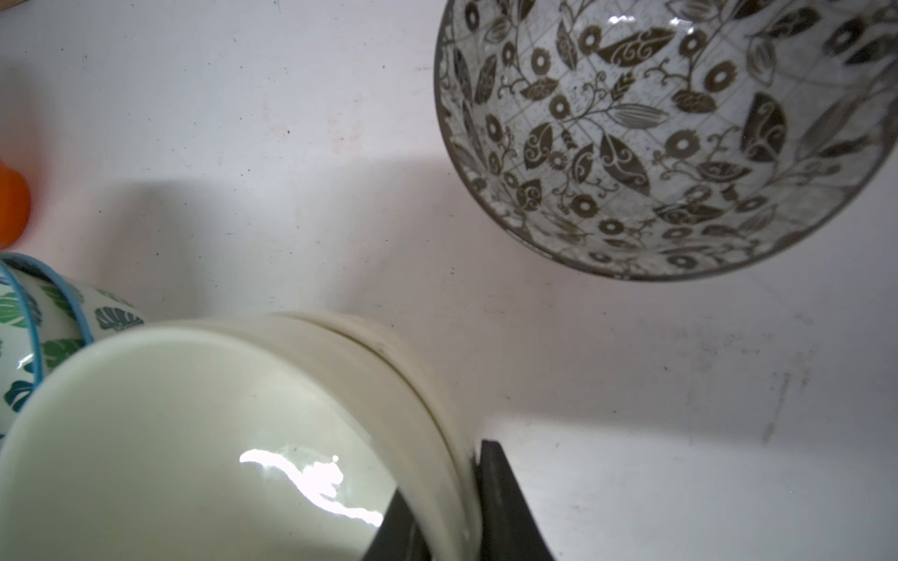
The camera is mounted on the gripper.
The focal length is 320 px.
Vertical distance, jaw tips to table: 47 mm
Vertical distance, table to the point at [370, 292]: 0 mm
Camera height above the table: 143 mm
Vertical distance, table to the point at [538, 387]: 0 mm
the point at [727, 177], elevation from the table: 20 mm
